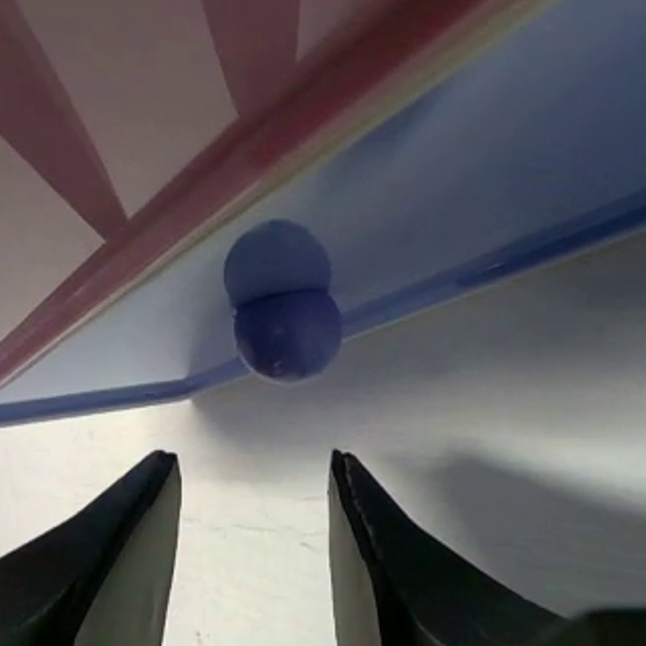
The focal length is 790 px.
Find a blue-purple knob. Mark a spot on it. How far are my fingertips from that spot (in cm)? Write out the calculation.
Where the fingertips would meet: at (253, 473), depth ≈ 14.9 cm
Blue-purple knob: at (275, 267), depth ≈ 12.1 cm
Ahead = object depth - fingertip depth = 12.1 - 14.9 = -2.8 cm
Right of the fingertips ≈ 0.5 cm
Down from the fingertips ≈ -3.5 cm
Straight-line distance = √(ahead² + right² + down²) = √((-2.8)² + 0.5² + (-3.5)²) = 4.5 cm
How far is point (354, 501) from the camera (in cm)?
11.8
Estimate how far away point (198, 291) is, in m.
0.127
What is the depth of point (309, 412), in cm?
20.4
